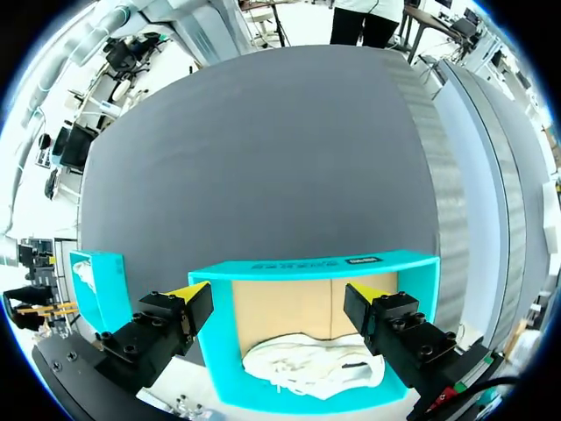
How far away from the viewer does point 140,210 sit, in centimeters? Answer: 45.2cm
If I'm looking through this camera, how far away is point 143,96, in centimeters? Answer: 167.9cm
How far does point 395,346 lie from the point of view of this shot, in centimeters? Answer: 4.6cm
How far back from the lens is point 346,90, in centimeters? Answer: 37.9cm
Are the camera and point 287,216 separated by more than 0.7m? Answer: no
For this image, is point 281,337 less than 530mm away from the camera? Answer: yes
